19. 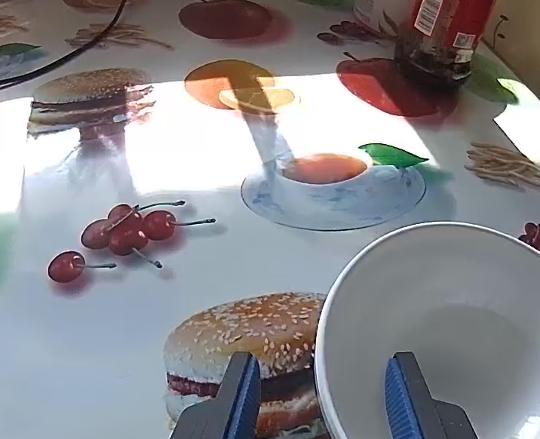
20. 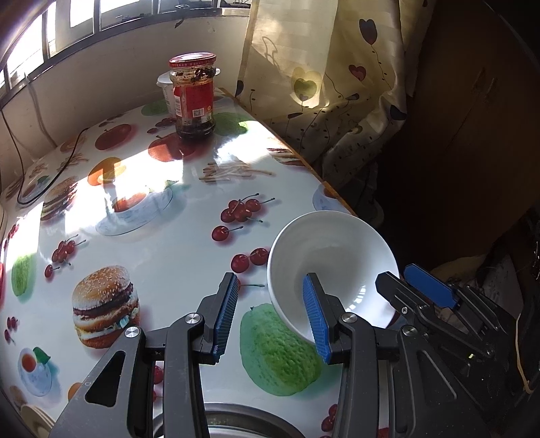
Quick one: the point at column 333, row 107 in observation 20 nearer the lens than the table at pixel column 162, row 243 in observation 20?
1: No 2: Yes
1
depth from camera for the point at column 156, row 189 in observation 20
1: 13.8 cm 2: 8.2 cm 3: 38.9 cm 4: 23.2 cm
4
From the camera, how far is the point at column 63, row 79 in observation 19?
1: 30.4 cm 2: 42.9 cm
1
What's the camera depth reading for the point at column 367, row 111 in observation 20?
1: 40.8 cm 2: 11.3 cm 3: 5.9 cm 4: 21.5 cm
1
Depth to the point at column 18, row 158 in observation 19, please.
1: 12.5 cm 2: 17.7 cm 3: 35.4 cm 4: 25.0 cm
4
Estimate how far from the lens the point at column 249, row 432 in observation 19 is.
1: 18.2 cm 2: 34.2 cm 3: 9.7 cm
3
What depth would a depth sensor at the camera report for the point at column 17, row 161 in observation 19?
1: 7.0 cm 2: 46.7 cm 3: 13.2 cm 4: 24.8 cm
4
